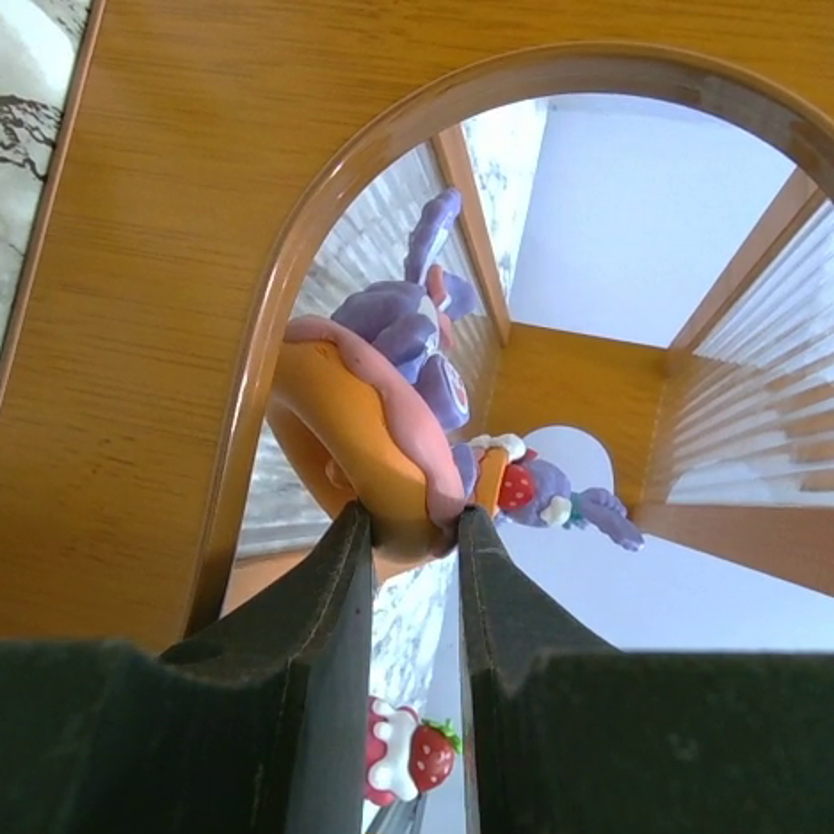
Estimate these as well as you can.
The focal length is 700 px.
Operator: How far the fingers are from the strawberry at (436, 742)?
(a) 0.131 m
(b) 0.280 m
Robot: a
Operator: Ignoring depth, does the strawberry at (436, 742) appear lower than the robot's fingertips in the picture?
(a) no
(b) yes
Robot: b
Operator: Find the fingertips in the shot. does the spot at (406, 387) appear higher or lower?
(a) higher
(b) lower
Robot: a
